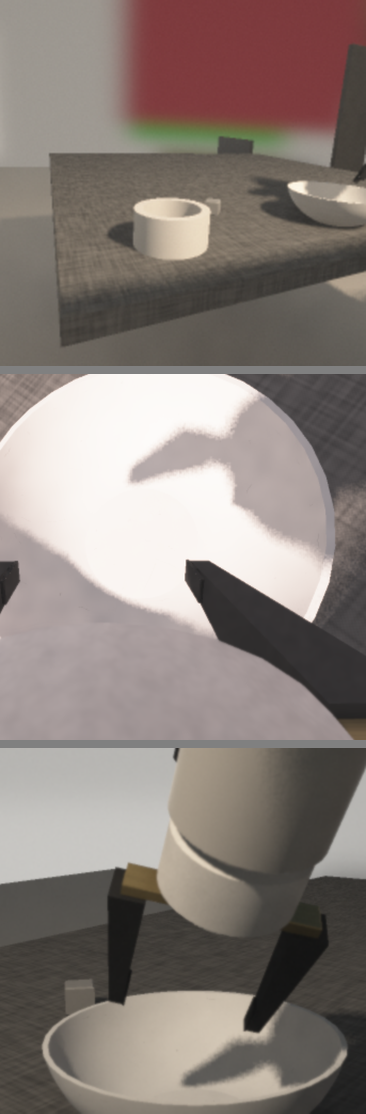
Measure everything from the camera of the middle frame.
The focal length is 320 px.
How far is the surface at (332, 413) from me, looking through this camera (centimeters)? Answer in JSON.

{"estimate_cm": 20.9}

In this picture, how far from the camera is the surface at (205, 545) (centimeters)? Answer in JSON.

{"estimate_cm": 19.0}

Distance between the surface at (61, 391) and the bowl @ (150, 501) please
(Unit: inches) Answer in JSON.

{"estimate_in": 3.1}

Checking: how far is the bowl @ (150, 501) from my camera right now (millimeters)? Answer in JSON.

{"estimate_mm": 195}

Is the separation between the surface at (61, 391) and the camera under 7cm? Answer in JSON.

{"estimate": false}

